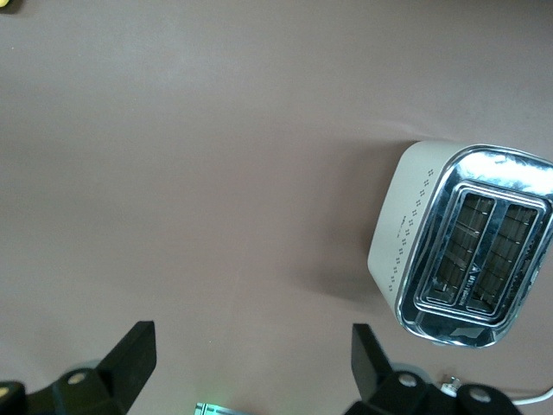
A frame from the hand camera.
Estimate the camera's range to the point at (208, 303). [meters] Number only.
0.611
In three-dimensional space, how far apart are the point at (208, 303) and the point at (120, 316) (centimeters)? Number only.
17.0
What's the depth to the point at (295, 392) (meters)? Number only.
0.653
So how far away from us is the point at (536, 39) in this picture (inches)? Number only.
19.7
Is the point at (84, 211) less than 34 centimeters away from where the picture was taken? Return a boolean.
false
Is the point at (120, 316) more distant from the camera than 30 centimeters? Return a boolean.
true
